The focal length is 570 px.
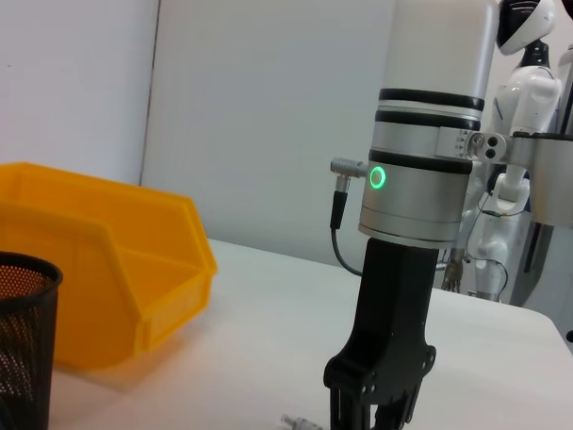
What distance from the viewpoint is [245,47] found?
83.7 cm

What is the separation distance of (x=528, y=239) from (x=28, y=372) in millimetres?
1928

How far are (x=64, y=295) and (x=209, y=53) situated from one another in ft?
1.73

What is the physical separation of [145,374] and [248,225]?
0.46 meters

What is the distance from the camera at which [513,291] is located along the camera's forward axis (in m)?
2.02

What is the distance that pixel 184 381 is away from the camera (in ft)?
1.45

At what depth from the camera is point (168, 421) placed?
1.270 ft

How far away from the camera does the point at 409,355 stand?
33.7 centimetres

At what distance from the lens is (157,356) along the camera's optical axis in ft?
1.55

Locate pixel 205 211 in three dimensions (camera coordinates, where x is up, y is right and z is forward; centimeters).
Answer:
(0.5, -12.6, 89.5)

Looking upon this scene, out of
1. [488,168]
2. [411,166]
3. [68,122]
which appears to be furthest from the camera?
[488,168]

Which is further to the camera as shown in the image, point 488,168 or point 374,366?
point 488,168

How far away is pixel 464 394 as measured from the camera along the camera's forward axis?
0.50 meters

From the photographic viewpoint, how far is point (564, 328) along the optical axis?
6.507ft

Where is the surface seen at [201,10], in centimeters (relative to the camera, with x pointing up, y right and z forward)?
(29.7, -12.4, 84.1)

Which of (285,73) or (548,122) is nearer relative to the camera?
(285,73)

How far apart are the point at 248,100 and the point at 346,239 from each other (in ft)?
0.83
